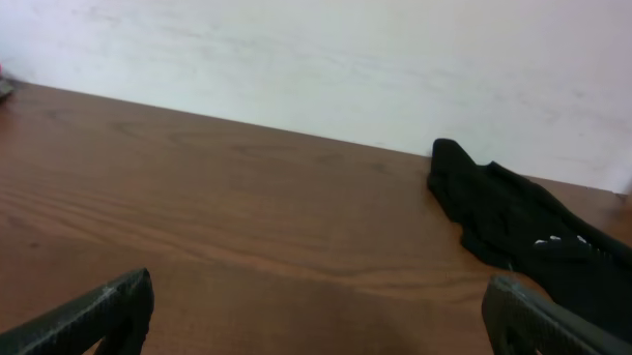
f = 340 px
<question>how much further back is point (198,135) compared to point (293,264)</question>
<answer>~21.4 cm</answer>
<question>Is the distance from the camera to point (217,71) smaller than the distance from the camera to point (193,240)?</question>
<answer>no</answer>
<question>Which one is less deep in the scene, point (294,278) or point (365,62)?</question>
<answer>point (294,278)</answer>
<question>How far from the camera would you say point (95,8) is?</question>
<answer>~55.3 cm</answer>
